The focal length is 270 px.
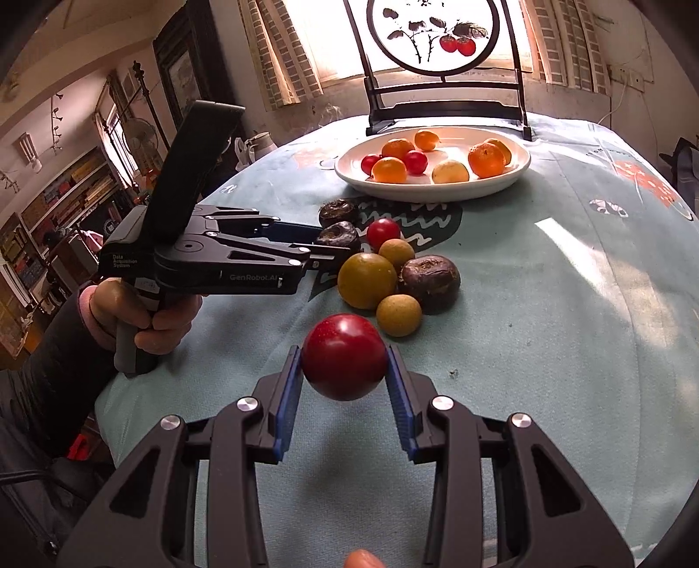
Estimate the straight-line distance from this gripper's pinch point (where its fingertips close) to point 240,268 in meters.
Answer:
0.073

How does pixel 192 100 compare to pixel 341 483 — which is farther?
pixel 192 100

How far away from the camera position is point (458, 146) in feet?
1.177

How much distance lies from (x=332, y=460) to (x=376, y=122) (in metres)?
0.640

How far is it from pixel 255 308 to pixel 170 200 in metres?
0.121

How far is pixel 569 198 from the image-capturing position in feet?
0.667

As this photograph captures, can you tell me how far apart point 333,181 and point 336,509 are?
0.380m

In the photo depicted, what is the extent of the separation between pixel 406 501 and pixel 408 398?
0.185 feet

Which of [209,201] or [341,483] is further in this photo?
[209,201]

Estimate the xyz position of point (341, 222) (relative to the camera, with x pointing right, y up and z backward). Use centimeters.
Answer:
(-0.4, 5.6, -23.8)

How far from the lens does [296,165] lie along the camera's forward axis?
1.520 ft

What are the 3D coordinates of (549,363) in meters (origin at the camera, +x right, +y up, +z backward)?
(0.111, -0.043, -0.111)

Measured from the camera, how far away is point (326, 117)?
112.6 centimetres

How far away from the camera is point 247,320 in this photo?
20.7 cm

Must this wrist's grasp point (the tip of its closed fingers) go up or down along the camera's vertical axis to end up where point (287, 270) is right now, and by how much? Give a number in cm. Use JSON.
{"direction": "up", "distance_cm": 4.5}

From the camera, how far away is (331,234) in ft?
0.753

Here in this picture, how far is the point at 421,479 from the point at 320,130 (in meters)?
0.840

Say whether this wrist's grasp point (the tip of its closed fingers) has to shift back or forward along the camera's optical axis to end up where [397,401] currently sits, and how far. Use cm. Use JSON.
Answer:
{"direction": "back", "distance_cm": 4.0}

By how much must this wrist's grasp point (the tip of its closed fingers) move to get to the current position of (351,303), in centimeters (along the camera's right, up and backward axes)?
(0.2, 2.4, -4.5)

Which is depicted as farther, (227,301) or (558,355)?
(227,301)

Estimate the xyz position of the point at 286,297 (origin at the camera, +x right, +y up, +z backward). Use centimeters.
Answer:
(-4.9, -1.0, -21.5)

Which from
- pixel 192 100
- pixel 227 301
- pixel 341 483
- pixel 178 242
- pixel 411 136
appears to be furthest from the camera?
pixel 192 100

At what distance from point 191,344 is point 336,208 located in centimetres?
19.2

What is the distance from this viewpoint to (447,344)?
14.6 cm

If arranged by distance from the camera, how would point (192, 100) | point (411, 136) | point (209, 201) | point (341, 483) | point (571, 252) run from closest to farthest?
point (341, 483) < point (571, 252) < point (411, 136) < point (209, 201) < point (192, 100)

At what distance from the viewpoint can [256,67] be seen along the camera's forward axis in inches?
39.75

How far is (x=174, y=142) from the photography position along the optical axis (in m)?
0.099
